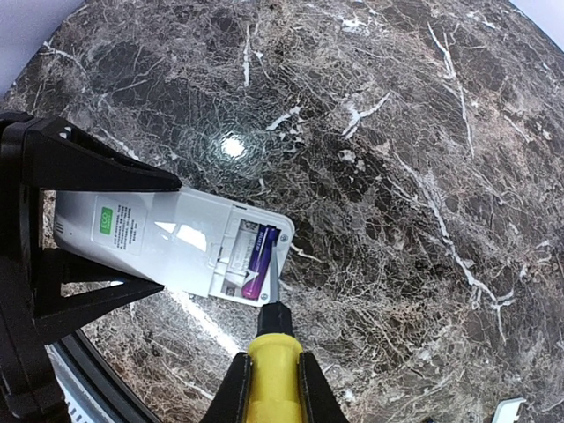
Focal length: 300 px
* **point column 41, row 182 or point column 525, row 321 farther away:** Point column 525, row 321.
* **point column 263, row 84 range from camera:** 28.6 cm.
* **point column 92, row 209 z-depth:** 14.5 cm.
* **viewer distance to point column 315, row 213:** 26.5 cm.
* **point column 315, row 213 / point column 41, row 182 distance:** 21.6 cm.
